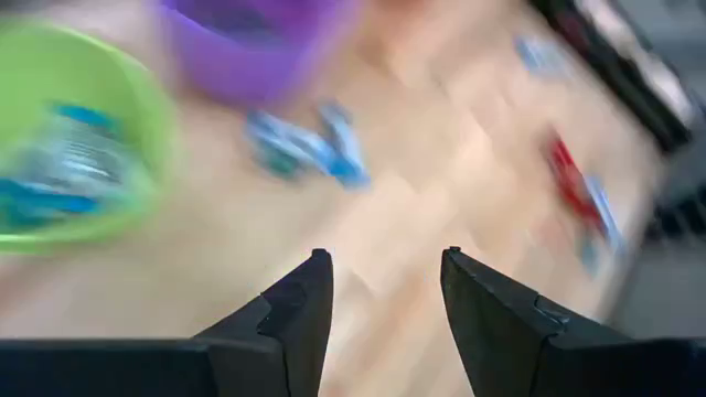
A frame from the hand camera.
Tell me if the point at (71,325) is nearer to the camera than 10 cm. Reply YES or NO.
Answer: NO
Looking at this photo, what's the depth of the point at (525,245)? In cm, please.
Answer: 47.9 cm or so.
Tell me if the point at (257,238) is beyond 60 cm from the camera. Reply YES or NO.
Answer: NO
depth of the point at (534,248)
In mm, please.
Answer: Roughly 483 mm.
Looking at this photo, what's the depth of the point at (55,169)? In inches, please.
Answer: The point at (55,169) sits about 11.2 in away.
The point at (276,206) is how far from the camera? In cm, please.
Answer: It's roughly 37.8 cm from the lens.
